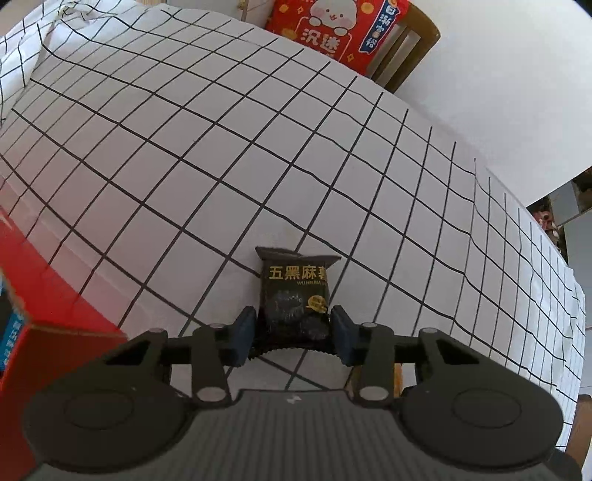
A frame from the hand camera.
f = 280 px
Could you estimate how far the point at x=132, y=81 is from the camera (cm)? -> Looks like 20.9 cm.
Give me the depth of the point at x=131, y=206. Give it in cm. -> I'd estimate 17.4 cm.
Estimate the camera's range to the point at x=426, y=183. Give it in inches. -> Approximately 10.1 in.
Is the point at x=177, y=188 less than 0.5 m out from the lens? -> Yes.
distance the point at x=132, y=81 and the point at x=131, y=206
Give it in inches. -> The distance is about 5.9 in.
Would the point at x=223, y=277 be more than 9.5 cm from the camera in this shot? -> Yes.
